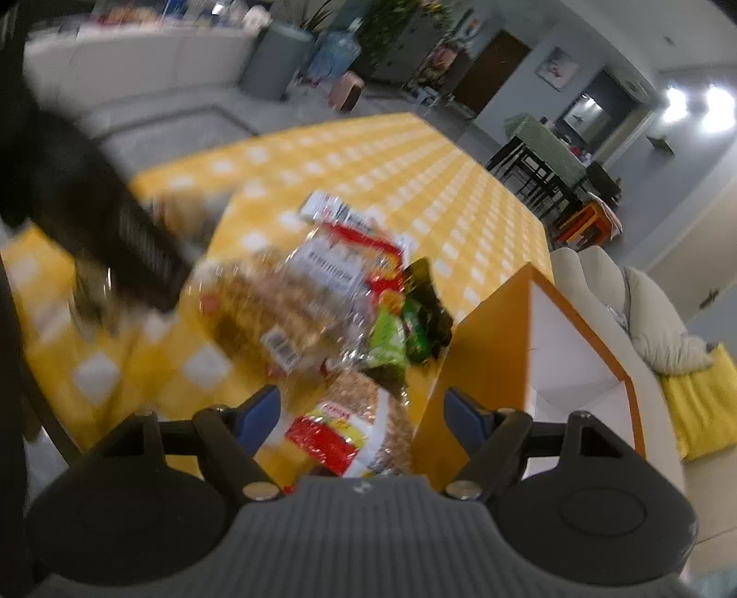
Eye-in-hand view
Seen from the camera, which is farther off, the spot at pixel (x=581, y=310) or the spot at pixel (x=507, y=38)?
spot at pixel (x=507, y=38)
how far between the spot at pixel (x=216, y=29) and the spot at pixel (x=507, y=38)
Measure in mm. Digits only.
4690
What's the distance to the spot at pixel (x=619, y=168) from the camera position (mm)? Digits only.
2910
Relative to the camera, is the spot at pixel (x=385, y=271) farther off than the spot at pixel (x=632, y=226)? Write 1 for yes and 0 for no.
0
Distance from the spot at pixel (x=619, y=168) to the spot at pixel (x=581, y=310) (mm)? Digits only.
3511
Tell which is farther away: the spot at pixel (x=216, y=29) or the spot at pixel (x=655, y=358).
spot at pixel (x=216, y=29)
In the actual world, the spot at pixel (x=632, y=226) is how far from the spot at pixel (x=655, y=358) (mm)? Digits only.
2056
